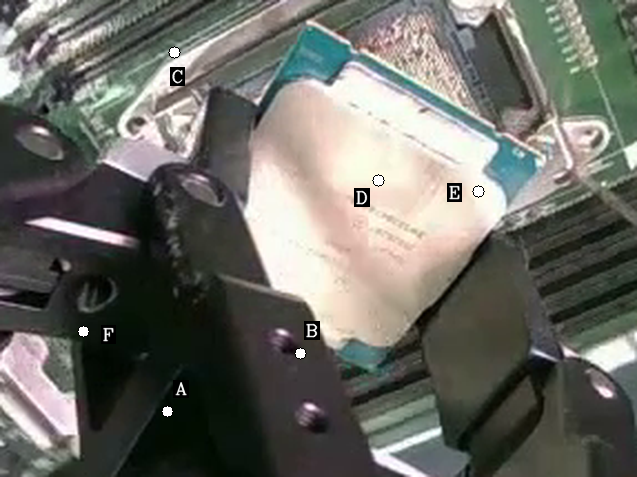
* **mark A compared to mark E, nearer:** mark A
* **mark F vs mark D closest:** mark F
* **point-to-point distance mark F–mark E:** 70 mm
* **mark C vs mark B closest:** mark B
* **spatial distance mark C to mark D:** 78 mm
